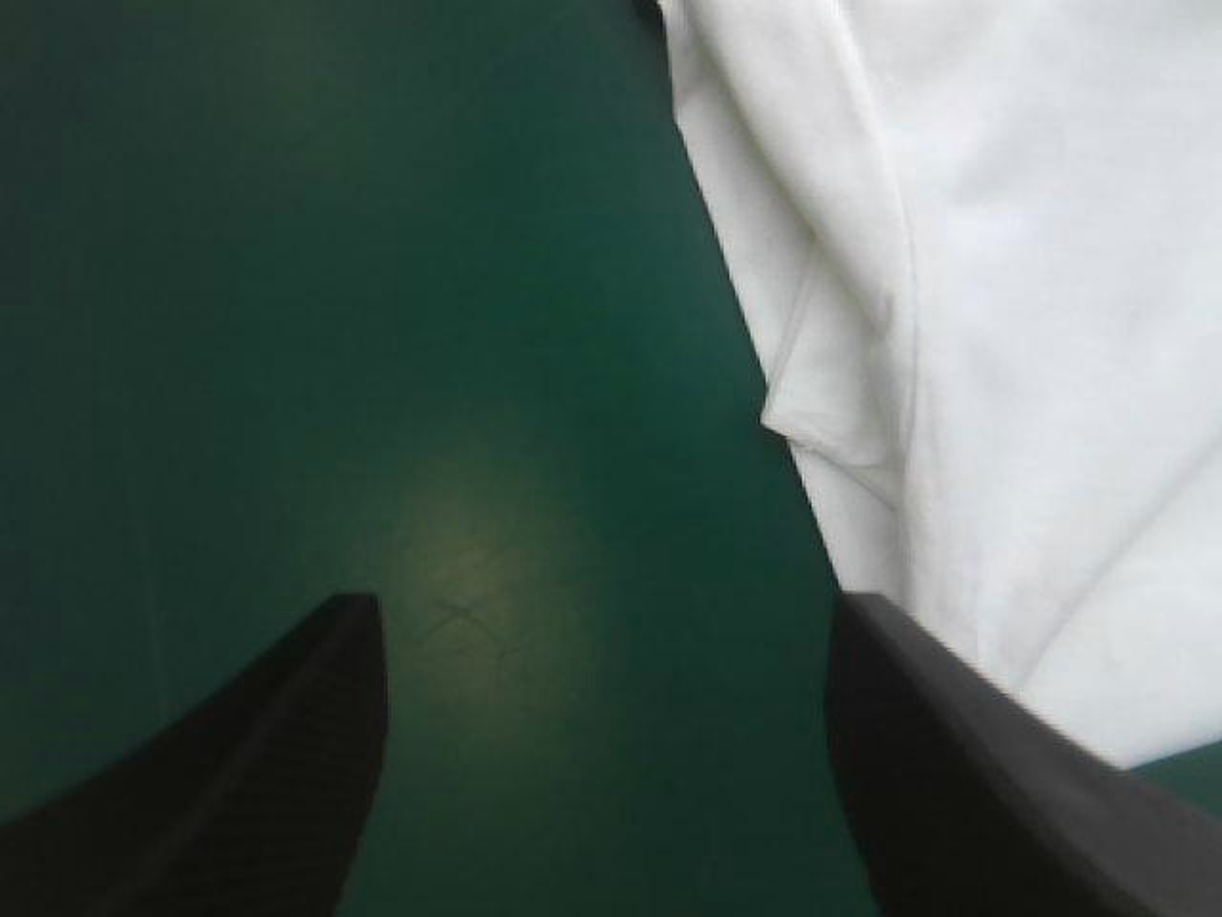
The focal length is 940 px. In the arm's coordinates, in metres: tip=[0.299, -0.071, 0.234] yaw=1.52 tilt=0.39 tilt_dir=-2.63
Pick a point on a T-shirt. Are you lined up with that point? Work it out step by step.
T-shirt: pixel (993, 287)
Where the gripper would land: (725, 500)
Offset right in the picture: about 0.072 m
Offset up in the picture: about 0.057 m
Picture right, in the arm's axes = (cos(yaw), sin(yaw)) = (cos(1.52), sin(1.52)) = (0.051, 0.999)
Picture up, in the arm's axes = (-sin(yaw), cos(yaw)) = (-0.999, 0.051)
Move = offset right * picture right + offset up * picture up = 0.072 * (0.051, 0.999) + 0.057 * (-0.999, 0.051) = (-0.053, 0.075) m
Goal = tip + move = (0.299, -0.071) + (-0.053, 0.075) = (0.246, 0.004) m
Distance to move = sqrt((-0.053)^2 + 0.075^2) = 0.092 m
Lined up (within 0.02 m)? 0.092 >= 0.02, so no
